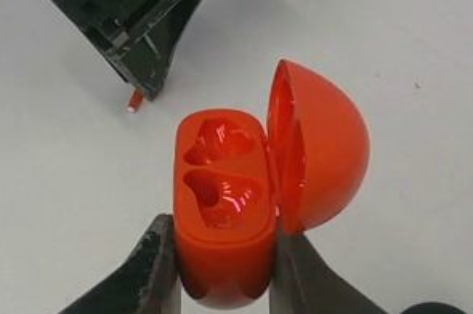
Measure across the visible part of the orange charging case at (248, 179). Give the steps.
Physical size: about 4.6 cm
Edge pixels: (178, 254), (335, 88)
Apparent size = sqrt((335 - 178)^2 + (254 - 88)^2) = 228 px
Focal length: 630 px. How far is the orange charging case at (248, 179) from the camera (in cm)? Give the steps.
Depth = focal length * physical size / apparent size = 630 * 4.6 / 228 = 12.7 cm
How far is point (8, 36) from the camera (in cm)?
47.6
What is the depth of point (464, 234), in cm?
34.9
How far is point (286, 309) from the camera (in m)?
0.110
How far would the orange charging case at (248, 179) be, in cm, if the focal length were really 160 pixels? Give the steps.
Depth = focal length * physical size / apparent size = 160 * 4.6 / 228 = 3.2 cm
